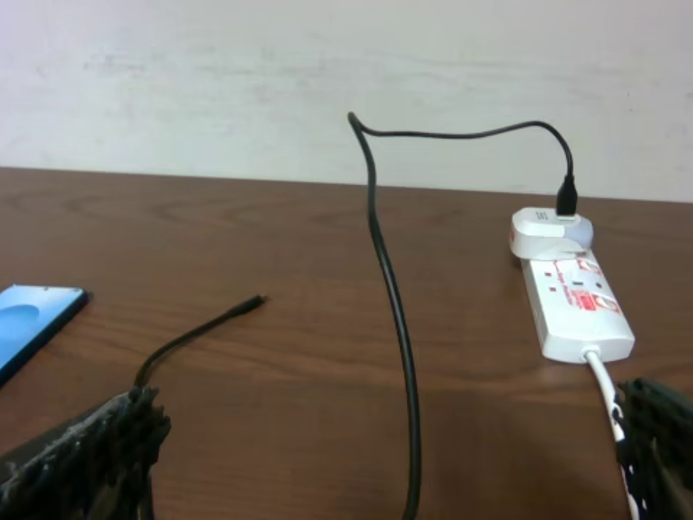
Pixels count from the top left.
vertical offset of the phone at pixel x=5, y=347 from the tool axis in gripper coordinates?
12.9 centimetres down.
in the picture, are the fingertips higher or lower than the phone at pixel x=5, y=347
Lower.
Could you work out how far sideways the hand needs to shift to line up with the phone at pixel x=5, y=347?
27.4 centimetres to the left.
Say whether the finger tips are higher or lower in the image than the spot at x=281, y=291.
Lower.
